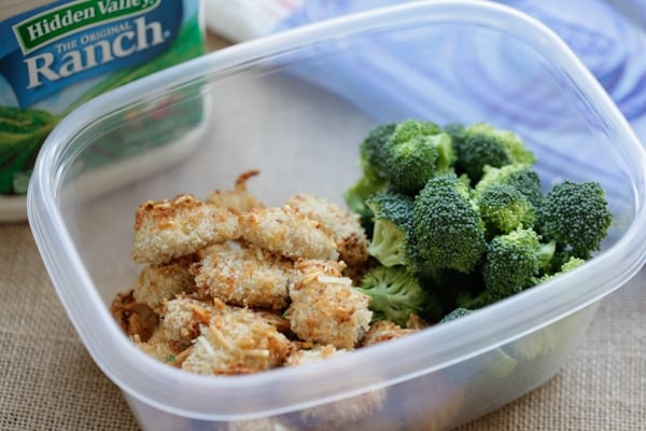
Report the depth value at the breaded chicken bite at [237, 345]. [centimetres] Tell me briefly. -> I'd say 45.7 cm.
closest to cam between the spot at pixel [401, 33] and the spot at pixel [357, 323]? Tell me briefly. -> It looks like the spot at pixel [357, 323] is nearer.
Estimate depth: the broccoli floret at [447, 225]. [centimetres] Tell me briefly. -> Maybe 49.6 cm.
From the broccoli floret at [447, 225], how far is the breaded chicken bite at [237, 345] (centimetres)? Tell me briefly. -> My estimate is 9.1 cm.
The spot at pixel [551, 207] and the spot at pixel [223, 151]: which one is nearer to the camera? Tell me briefly. -> That would be the spot at pixel [551, 207].
For the log: distance between the spot at pixel [223, 151] and the spot at pixel [401, 33] (centimetres)? Tell me briefly. -> Approximately 9.5 cm.
The spot at pixel [551, 207] from the spot at pixel [357, 323], distance (centimetres)? Tell me briefly. -> About 9.1 cm.
